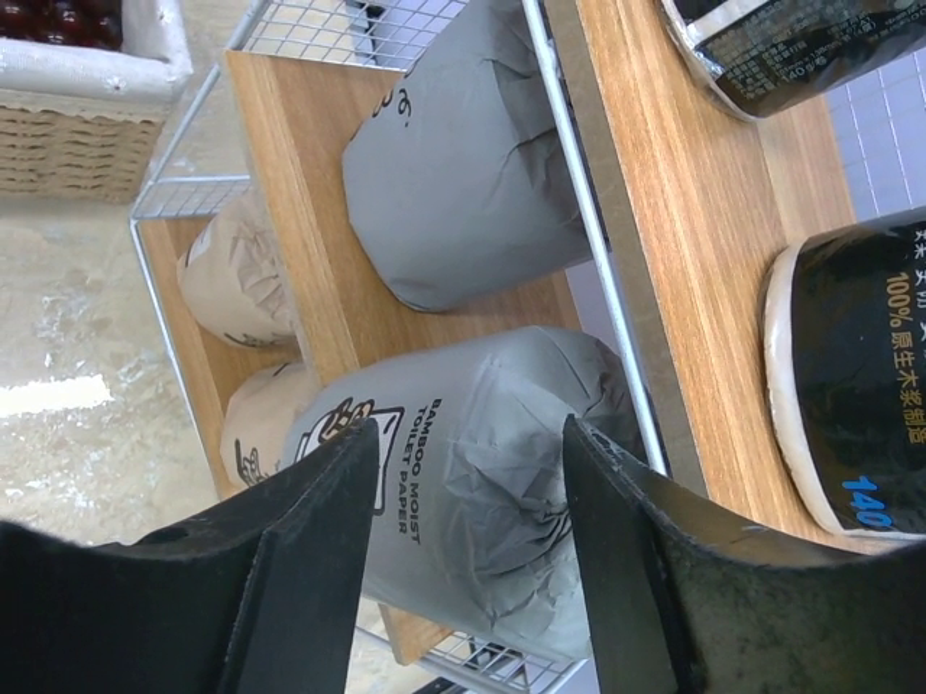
If a sheet slid horizontally across the camera's lens and covered the tan paper-wrapped towel roll at pixel column 229, row 278 before the grey-wrapped paper towel roll at pixel column 465, row 210, which side did it come in from, right or left?
left
When the wrist drifts left in the image from above the tan paper-wrapped towel roll at pixel column 229, row 278, is it going away from or toward the grey-wrapped paper towel roll at pixel column 465, row 210?
away from
If the camera's near clipping plane were pushed steadily outward, which of the grey-wrapped paper towel roll at pixel column 465, row 210 or the tan paper-wrapped towel roll at pixel column 229, row 278 would get clipped first?
the grey-wrapped paper towel roll
